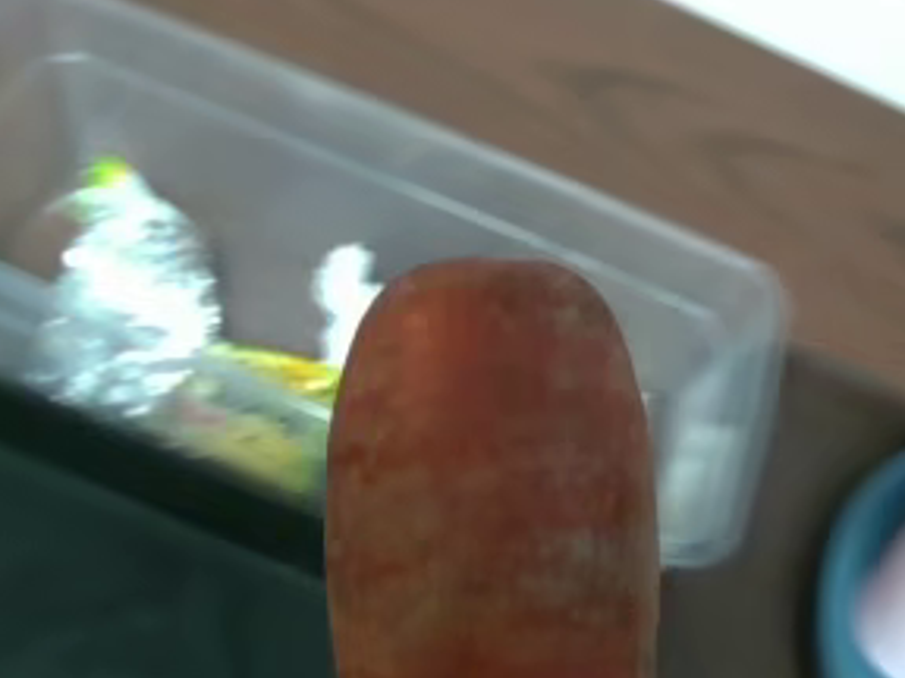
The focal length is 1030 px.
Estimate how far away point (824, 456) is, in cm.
47.3
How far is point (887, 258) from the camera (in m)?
0.546
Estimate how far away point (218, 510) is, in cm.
38.9
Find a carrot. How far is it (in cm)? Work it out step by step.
Pixel: (488, 500)
Endpoints: (331, 613), (655, 613)
Apparent span = 655 - 331 = 324 px
Physical span ≈ 2.7 cm
Distance from the camera = focal length · physical span / apparent span = 1030 · 2.7 / 324 = 8.6 cm
